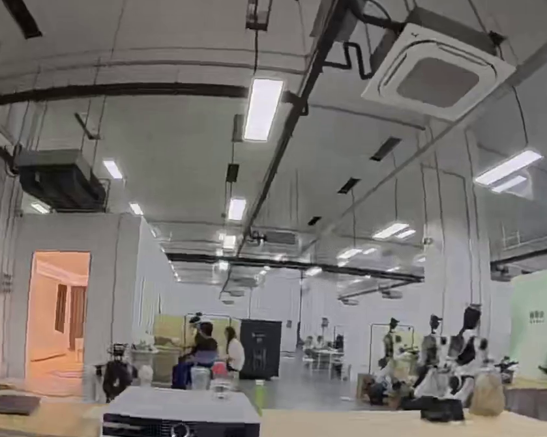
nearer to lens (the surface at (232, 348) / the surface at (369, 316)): surface at (232, 348)
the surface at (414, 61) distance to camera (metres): 2.77
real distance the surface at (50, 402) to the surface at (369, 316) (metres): 7.12
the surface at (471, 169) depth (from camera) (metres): 6.68
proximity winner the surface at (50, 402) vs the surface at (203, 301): surface at (50, 402)
